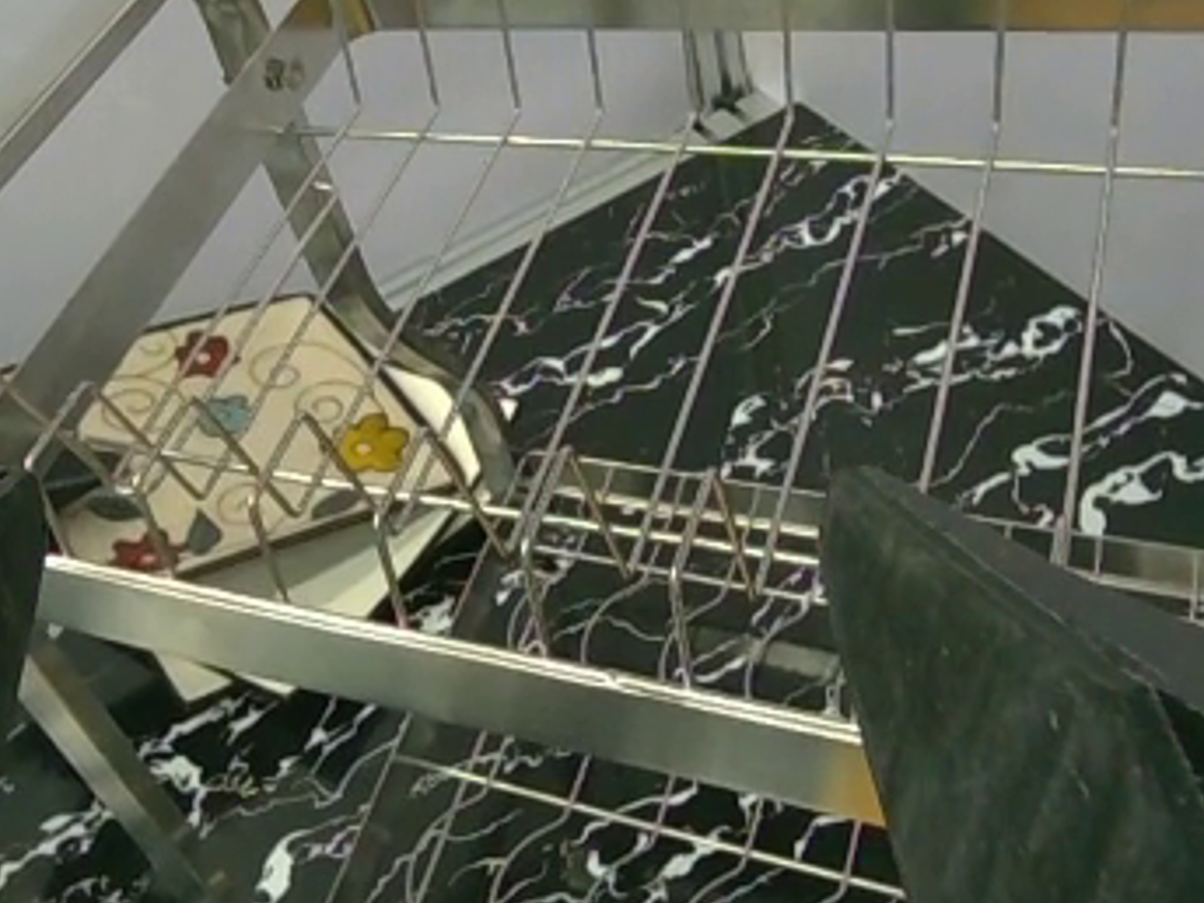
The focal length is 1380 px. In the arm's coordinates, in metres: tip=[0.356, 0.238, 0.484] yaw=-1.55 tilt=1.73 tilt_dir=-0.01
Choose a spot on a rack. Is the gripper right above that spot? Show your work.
Rack: at (628, 740)
Where the gripper would land: below the image
Offset right in the image ~ 0.009 m
Offset up in the image ~ 0.044 m
Image right, in the arm's axes = (cos(yaw), sin(yaw)) = (cos(-1.55), sin(-1.55)) = (0.021, -1.000)
Image up, in the arm's axes = (-sin(yaw), cos(yaw)) = (1.000, 0.021)
Move = offset right * image right + offset up * image up = 0.009 * (0.021, -1.000) + 0.044 * (1.000, 0.021) = (0.044, -0.008) m
Goal = tip + move = (0.356, 0.238) + (0.044, -0.008) = (0.400, 0.230) m
Length of the move = sqrt(0.044**2 + (-0.008)**2) = 0.045 m
Lined up (within 0.02 m)? 0.045 >= 0.02, so no
